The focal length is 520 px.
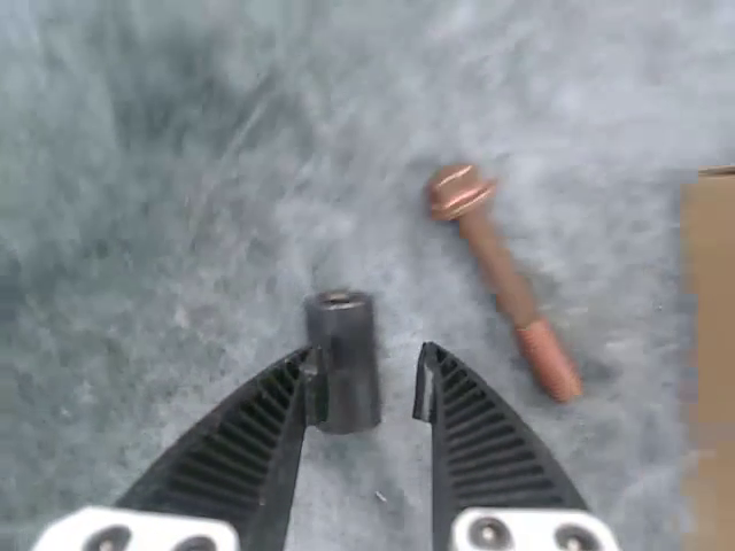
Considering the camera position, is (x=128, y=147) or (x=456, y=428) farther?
(x=128, y=147)

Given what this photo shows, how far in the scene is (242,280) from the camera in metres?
0.133

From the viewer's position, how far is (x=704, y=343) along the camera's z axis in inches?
5.94

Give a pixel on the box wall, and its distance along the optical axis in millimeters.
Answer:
(711, 346), 148 millimeters

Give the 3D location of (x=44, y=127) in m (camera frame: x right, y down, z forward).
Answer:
(-0.079, -0.035, 0.123)

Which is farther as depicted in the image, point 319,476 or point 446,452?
point 319,476

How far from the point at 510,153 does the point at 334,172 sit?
50 mm

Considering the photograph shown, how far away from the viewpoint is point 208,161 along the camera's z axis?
130 mm

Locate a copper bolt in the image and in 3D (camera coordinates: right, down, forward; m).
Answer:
[502, 279], at (0.033, 0.001, 0.138)

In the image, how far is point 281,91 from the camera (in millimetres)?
132

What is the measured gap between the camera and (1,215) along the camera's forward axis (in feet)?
0.401

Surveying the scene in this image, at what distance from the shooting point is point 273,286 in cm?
13.4

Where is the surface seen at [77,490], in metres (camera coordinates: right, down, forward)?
(-0.075, 0.054, 0.129)

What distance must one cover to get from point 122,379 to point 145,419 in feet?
0.038

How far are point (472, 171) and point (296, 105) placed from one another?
0.048m

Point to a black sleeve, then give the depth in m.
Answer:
[342,359], 0.127 m

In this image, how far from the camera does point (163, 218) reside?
0.129m

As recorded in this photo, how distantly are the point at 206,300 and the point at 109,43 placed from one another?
6.6 centimetres

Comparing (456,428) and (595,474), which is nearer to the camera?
(456,428)

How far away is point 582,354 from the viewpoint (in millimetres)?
153
